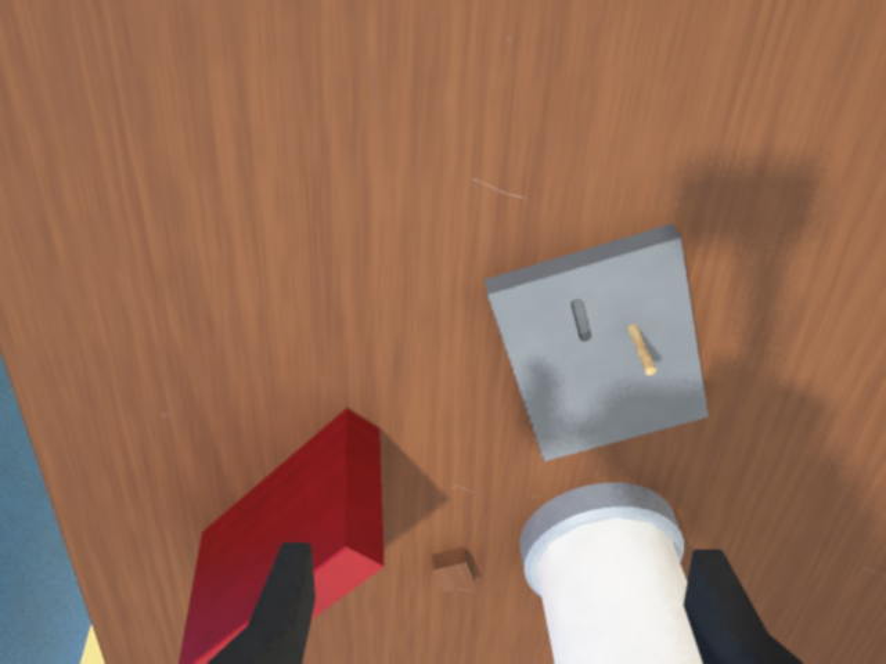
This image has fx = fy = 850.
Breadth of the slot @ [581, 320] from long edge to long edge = 0.2 inches
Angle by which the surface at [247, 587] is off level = 90°
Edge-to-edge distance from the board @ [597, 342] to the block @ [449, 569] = 3.4 inches
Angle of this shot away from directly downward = 38°
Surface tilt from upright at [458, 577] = 90°
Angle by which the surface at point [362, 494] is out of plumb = 0°
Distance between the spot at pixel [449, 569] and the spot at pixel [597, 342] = 6.8 inches
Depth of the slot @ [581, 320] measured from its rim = 0.2 inches
